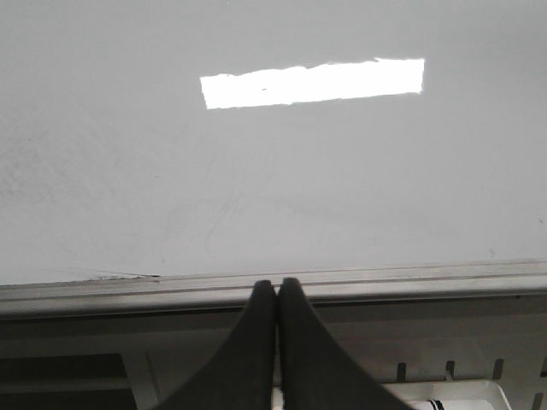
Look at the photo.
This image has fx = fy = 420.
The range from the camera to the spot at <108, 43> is 0.317m.
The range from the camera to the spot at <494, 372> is 0.345m.
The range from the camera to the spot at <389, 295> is 0.259m.
